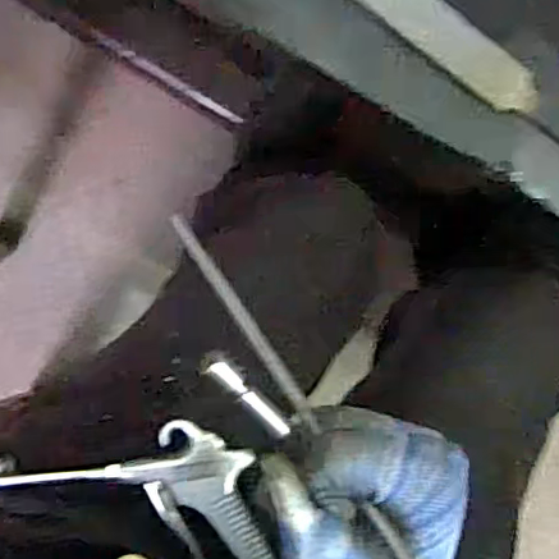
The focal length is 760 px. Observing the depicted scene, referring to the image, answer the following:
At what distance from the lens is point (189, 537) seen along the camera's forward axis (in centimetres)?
43.6

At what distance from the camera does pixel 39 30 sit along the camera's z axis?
1002 millimetres

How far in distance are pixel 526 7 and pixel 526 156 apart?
0.086 meters

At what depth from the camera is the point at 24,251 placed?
3.080 ft

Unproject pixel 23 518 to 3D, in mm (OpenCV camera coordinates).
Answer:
(-160, 149, 452)

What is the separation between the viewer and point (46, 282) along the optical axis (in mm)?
940

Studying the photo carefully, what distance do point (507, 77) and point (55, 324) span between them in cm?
67.3

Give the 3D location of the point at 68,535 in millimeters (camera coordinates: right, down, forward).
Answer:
(-131, 159, 449)

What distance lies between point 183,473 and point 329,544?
0.666 feet

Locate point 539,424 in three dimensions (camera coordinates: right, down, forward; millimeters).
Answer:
(164, 93, 482)

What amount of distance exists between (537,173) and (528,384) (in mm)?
142

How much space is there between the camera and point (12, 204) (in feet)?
3.076

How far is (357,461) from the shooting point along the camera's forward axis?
0.263 metres

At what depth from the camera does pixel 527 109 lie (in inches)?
16.10

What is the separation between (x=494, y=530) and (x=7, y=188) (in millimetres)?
709

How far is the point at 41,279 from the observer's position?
93.9 cm

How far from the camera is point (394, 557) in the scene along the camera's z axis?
0.259 metres
